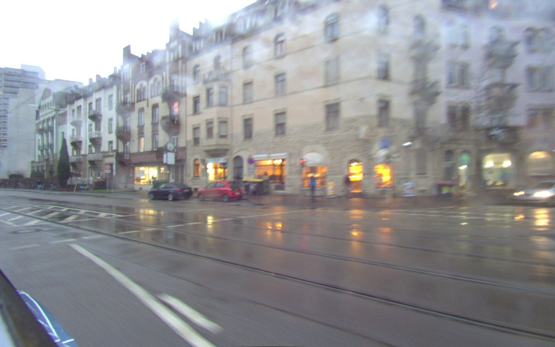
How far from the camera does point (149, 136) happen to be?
125 feet

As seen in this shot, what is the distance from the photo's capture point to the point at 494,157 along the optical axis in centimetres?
2695

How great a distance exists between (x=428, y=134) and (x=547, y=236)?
666 inches

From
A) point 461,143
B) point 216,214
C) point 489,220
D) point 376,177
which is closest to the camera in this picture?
point 489,220

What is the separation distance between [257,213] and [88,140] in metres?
48.3

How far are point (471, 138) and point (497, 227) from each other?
47.0ft

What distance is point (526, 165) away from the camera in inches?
958

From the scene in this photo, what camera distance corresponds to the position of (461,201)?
18081 millimetres

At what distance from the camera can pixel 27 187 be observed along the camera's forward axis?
161ft

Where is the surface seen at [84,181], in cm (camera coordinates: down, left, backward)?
(137, 3032, -4631)

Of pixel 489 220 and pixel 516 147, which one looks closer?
pixel 489 220

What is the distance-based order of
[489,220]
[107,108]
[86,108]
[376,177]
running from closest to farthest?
1. [489,220]
2. [376,177]
3. [107,108]
4. [86,108]

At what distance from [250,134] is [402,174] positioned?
550 inches

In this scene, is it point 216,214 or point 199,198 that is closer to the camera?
point 216,214

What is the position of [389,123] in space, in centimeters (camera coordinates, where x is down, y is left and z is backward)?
(-354, -873, -2169)

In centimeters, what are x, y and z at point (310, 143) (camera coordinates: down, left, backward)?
(-231, -306, -2351)

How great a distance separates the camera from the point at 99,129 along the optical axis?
46600mm

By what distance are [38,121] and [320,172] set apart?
2766 inches

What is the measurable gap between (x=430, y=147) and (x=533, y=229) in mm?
16158

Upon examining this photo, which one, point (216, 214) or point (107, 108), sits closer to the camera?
point (216, 214)

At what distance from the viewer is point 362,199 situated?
2009cm

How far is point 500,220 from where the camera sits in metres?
10.1

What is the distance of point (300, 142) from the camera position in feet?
79.2
